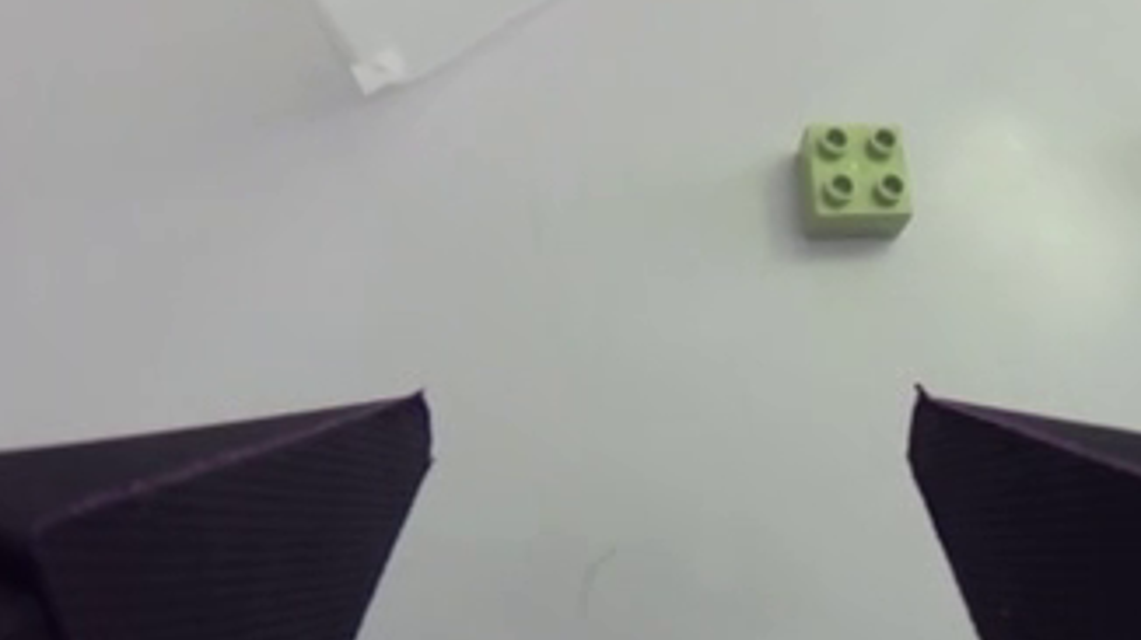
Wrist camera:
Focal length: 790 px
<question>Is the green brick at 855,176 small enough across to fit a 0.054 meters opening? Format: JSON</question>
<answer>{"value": true}</answer>
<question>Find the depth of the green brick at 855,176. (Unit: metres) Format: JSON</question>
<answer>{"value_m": 0.240}</answer>
